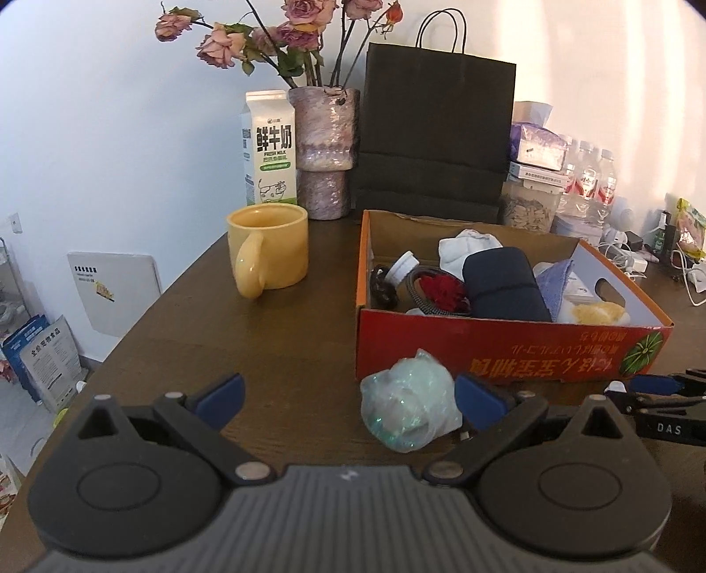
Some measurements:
A vertical line starts at the photo's centre and slides sideways. To reach a side edge without ever crossing the cardboard box seen at (501,351), which way should it slide, right or left?
A. left
B. right
Answer: A.
Suppose another picture is butted against this photo's right edge. Is the cardboard box seen at (501,351) nearer that shared border than the opposite edge?
A. yes
B. no
Answer: A.
